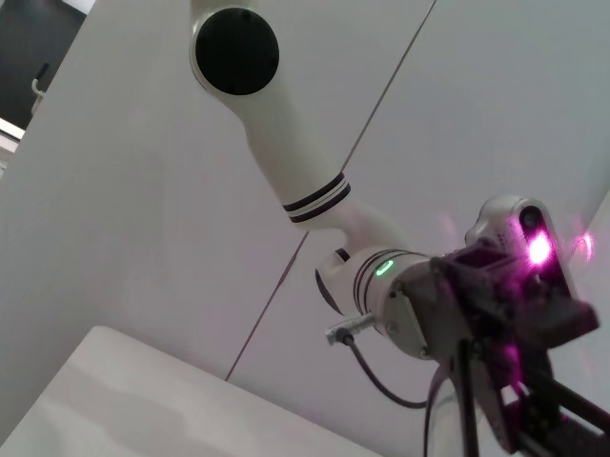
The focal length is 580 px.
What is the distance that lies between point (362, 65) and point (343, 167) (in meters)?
0.122

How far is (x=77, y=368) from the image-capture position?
0.542 m

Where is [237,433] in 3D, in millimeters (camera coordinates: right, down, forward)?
(-74, 206, 586)

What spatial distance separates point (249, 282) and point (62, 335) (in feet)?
0.731

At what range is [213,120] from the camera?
67.3 cm

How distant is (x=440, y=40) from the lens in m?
0.697

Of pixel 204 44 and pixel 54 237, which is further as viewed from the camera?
pixel 54 237

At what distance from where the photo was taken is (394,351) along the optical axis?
747mm

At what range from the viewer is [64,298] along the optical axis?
2.208ft

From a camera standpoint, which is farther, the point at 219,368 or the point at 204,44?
the point at 219,368

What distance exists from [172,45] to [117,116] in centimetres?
10.2

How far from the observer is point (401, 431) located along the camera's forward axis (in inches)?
29.96

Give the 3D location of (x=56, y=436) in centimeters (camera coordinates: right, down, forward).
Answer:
(-18.9, 15.3, 43.2)

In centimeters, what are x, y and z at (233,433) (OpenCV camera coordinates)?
(-7.8, 20.4, 58.2)

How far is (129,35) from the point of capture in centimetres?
65.1

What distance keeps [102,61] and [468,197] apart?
464 mm

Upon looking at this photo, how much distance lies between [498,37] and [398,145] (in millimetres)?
177

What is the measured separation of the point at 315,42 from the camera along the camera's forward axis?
2.220 ft

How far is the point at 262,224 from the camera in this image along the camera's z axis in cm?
69.7

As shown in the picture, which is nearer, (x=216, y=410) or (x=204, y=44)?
(x=204, y=44)

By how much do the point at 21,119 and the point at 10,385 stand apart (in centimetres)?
199.6
